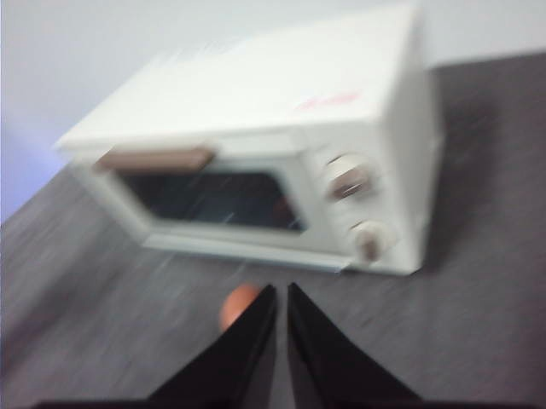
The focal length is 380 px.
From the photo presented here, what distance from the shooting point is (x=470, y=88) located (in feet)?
1.933

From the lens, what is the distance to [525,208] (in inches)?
15.83

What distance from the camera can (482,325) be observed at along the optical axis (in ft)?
1.086

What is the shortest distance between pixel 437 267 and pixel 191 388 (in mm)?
362

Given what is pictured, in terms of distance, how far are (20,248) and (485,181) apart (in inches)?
28.99

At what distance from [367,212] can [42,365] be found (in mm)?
427

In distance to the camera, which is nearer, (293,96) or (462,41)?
(293,96)

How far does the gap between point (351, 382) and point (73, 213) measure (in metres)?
0.744

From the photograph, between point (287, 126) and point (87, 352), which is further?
point (87, 352)

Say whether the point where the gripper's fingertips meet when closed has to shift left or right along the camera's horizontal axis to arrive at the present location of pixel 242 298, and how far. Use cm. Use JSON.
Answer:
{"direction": "left", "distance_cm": 3.9}

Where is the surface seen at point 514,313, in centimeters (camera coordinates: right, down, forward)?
(20.0, 9.4, 32.9)

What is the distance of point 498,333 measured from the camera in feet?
1.057

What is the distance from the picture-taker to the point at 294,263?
1.419 feet

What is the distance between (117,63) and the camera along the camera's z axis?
0.877 m

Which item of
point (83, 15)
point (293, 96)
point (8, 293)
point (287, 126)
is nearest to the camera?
point (287, 126)

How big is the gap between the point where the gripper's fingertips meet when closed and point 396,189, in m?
0.193

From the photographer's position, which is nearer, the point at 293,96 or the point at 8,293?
the point at 293,96

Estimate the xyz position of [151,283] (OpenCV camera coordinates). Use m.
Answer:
(-0.167, 0.105, 0.502)

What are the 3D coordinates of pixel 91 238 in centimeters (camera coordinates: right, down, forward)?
(-30.6, 5.7, 62.8)

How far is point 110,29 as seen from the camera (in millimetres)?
818

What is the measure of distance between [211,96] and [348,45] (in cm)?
13.4

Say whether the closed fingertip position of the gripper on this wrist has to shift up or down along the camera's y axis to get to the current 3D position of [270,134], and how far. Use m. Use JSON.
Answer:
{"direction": "up", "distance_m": 0.083}

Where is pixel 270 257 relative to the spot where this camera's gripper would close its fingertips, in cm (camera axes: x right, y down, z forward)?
(-1.2, 3.3, 31.6)

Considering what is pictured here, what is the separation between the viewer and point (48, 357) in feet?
1.533

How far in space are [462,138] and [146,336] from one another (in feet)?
1.529

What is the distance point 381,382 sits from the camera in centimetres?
7.0

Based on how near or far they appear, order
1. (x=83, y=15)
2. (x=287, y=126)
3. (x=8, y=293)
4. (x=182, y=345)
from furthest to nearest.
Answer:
(x=83, y=15)
(x=8, y=293)
(x=182, y=345)
(x=287, y=126)
